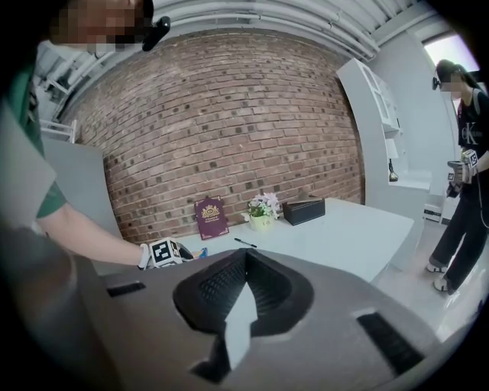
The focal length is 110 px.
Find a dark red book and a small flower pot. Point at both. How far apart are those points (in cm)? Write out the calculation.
Dark red book: at (209, 211), depth ≈ 61.6 cm
Small flower pot: at (262, 223), depth ≈ 57.2 cm
Difference across the image ≈ 29.0 cm
Depth difference = 61.6 - 57.2 = 4.4 cm
Straight-line distance = √(difference across the image² + depth difference²) = √(29.0² + 4.4²) = 29.3 cm
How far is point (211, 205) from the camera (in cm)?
62.9
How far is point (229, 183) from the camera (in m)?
0.691
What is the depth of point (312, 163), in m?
0.763
